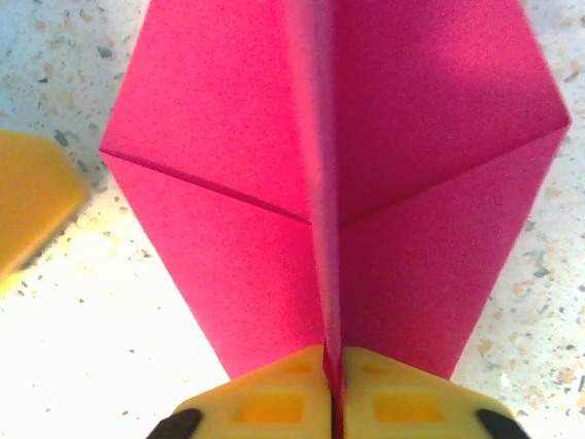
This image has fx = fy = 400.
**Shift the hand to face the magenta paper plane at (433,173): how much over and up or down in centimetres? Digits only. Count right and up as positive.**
[+2, +4]

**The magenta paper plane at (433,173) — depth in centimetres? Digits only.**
9

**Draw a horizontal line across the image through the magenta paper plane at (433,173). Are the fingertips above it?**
no

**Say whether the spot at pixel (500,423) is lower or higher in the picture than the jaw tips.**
lower

